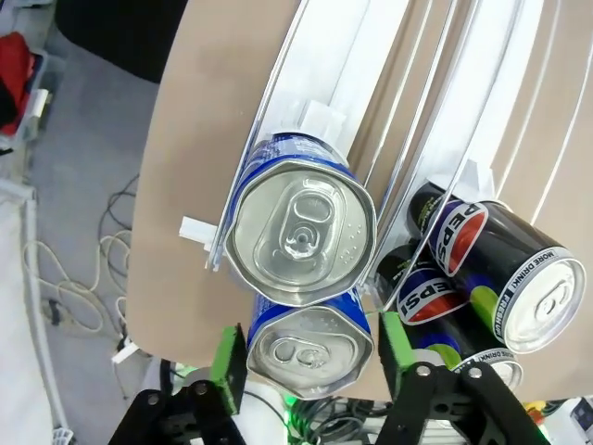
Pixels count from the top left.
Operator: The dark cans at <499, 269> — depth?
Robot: 137 mm
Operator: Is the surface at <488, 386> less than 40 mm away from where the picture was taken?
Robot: No
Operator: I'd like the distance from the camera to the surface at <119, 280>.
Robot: 1276 mm
